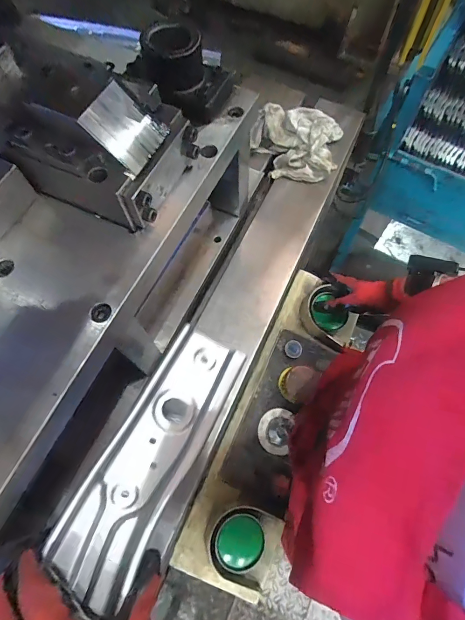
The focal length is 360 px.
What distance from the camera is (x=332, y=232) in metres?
1.537

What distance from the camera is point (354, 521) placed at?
7.84 inches

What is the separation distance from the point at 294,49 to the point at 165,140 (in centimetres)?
241.0

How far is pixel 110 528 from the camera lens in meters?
0.320

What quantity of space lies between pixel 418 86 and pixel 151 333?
35.43 inches

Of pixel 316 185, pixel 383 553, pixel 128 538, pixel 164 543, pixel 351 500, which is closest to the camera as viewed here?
pixel 383 553

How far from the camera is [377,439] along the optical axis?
0.700 feet

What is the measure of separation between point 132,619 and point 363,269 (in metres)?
1.518

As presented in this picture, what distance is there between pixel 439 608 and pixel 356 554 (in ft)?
0.149

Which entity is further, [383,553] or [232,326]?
[232,326]

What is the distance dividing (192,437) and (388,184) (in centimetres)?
84.6

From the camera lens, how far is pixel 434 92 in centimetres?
90.2

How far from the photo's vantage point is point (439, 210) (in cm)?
94.4

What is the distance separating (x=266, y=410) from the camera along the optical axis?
0.573 metres

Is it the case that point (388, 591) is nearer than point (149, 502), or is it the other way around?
point (388, 591)

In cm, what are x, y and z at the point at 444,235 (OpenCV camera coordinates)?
(61.5, -21.7, 100.9)

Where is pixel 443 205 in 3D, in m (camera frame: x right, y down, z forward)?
(0.562, -0.278, 0.925)

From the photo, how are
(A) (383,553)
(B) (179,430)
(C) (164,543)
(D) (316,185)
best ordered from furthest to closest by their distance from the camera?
1. (D) (316,185)
2. (C) (164,543)
3. (B) (179,430)
4. (A) (383,553)

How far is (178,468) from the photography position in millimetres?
352

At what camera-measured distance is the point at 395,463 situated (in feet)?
0.651

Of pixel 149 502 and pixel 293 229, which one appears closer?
pixel 149 502

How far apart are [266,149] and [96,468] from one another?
2.135ft

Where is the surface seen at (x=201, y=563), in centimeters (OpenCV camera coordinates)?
(-4.1, 34.4, 49.9)
